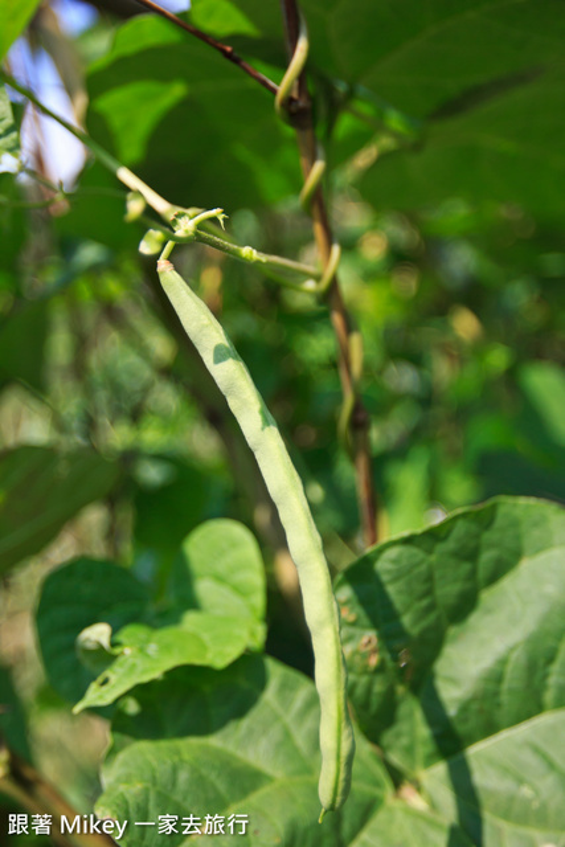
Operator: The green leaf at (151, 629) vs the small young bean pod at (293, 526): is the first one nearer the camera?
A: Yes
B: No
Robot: B
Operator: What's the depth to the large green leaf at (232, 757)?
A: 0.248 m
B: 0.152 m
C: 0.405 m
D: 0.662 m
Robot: A
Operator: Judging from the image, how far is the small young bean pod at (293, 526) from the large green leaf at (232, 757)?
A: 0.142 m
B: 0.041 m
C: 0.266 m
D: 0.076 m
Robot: D
